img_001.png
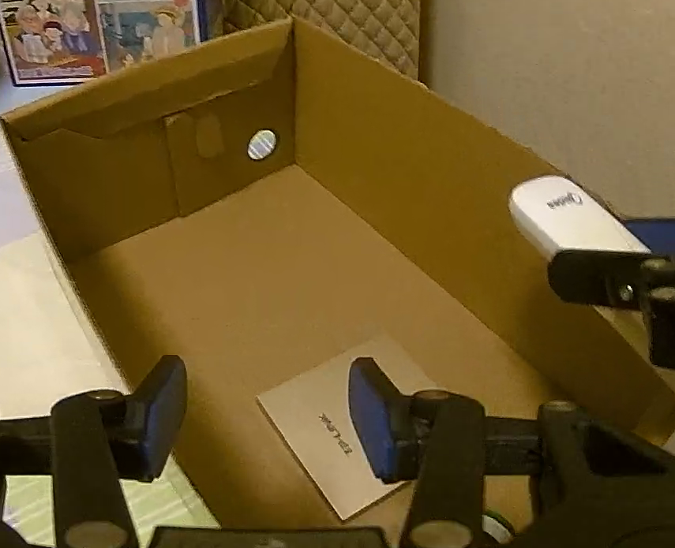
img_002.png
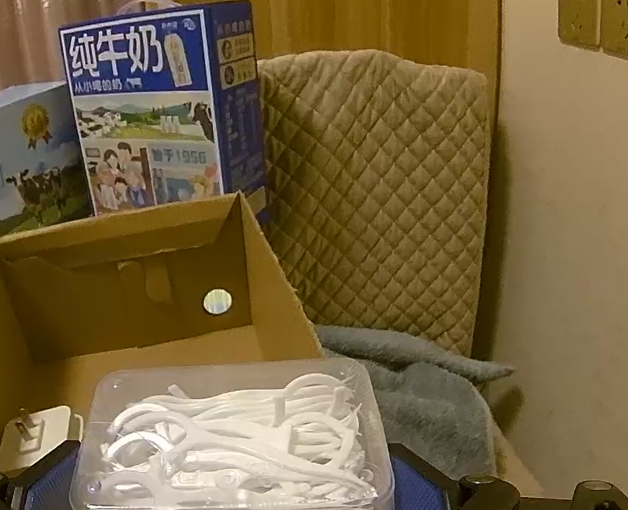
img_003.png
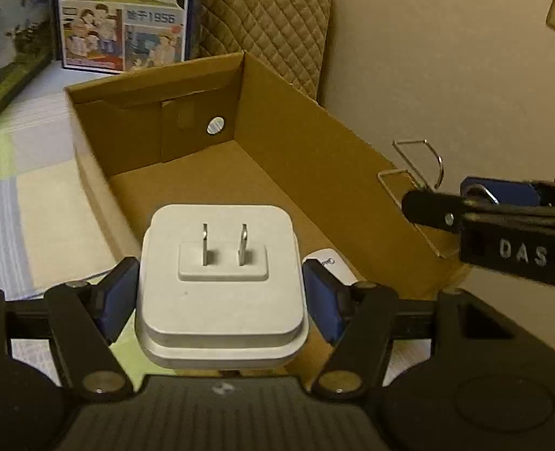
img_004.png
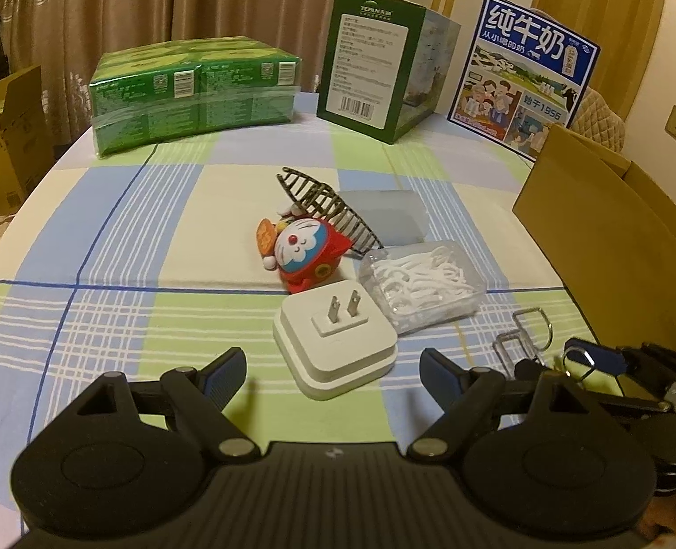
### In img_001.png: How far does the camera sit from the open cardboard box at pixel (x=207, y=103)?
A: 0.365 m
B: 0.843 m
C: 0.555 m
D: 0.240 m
A: 0.365 m

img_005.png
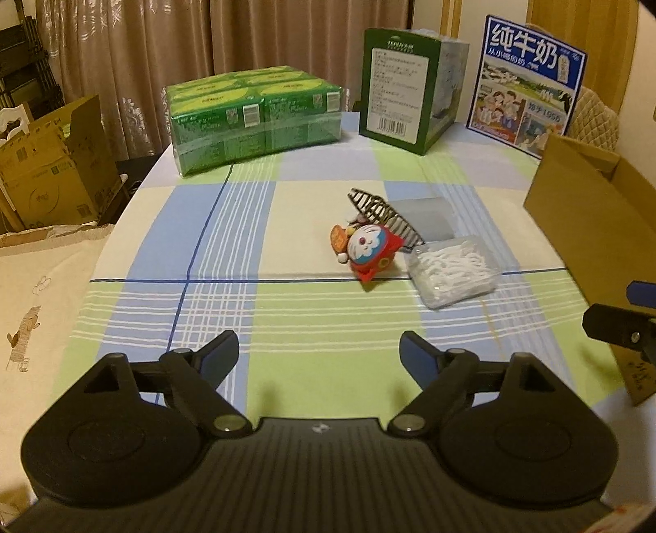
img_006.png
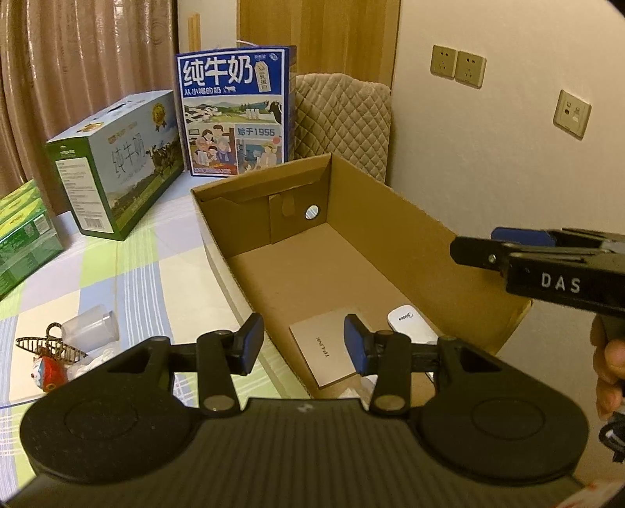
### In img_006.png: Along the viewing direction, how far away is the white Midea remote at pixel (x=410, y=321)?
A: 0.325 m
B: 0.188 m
A: 0.325 m

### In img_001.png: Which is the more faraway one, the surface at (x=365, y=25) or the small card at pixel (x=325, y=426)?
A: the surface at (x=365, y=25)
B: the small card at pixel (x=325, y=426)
A: the surface at (x=365, y=25)

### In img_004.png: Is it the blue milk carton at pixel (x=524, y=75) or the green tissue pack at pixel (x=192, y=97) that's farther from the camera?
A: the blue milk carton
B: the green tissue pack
A: the blue milk carton

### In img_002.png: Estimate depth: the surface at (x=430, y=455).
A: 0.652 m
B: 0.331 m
A: 0.652 m

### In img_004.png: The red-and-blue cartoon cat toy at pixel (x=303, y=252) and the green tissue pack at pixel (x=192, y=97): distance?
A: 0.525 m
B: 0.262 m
B: 0.262 m

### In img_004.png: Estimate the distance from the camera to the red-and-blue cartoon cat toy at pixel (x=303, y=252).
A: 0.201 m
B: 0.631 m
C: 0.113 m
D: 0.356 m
A: 0.201 m

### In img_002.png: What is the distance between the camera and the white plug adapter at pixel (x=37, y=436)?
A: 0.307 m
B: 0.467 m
A: 0.307 m

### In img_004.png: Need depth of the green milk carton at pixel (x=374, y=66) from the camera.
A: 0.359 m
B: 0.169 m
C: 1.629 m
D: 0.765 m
A: 0.359 m

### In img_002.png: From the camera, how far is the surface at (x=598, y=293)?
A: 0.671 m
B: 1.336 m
A: 0.671 m

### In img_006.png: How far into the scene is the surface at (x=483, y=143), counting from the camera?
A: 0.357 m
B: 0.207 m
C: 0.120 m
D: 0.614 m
D: 0.614 m

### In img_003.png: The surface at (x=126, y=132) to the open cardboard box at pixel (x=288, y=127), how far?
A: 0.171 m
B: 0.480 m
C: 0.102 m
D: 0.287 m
A: 0.171 m

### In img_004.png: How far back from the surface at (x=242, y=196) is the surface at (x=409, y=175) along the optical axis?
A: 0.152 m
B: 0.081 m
B: 0.081 m

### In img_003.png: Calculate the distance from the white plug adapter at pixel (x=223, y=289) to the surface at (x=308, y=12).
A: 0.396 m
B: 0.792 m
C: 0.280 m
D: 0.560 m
B: 0.792 m

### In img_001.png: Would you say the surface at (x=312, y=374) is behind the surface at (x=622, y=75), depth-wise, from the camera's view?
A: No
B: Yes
A: No

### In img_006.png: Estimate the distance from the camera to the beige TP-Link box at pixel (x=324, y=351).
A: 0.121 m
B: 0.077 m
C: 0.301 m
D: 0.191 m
C: 0.301 m

